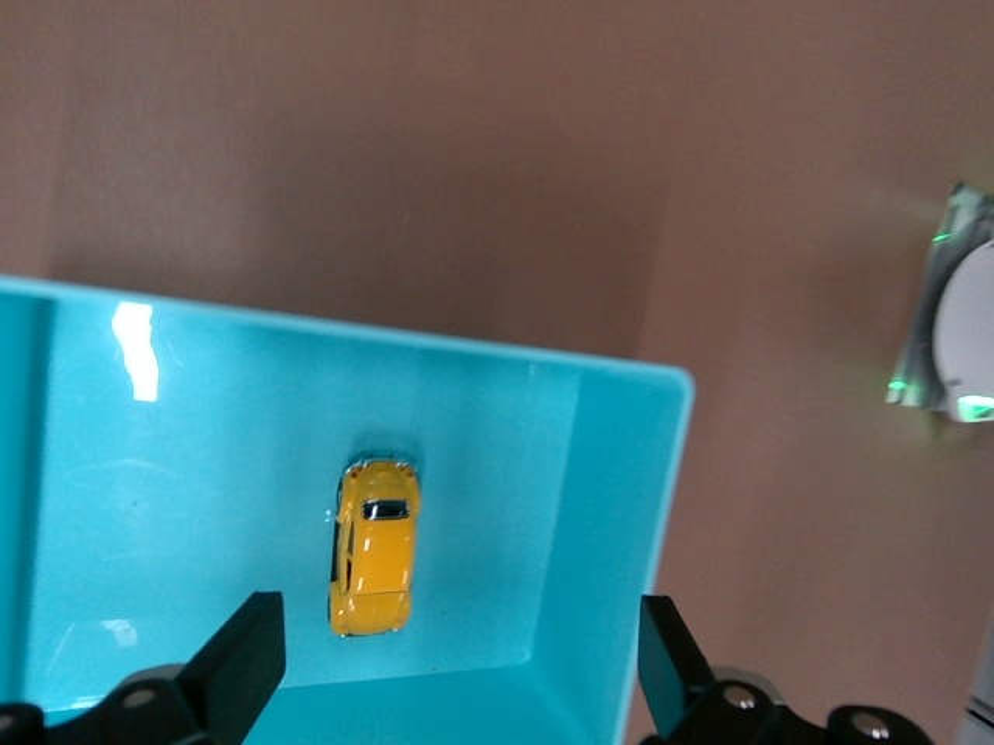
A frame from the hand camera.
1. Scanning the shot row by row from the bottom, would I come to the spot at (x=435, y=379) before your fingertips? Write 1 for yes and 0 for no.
0.
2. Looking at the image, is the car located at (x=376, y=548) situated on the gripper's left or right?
Left.
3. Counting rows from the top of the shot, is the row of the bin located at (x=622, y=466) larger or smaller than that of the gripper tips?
Smaller.
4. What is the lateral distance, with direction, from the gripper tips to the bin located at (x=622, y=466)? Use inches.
Right by 3.2 inches.
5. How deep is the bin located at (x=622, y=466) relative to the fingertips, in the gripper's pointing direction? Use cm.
Approximately 18.8 centimetres.
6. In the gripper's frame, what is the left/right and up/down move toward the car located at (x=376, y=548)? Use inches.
Left by 2.3 inches and down by 1.7 inches.
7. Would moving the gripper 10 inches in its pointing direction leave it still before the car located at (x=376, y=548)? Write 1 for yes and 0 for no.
0
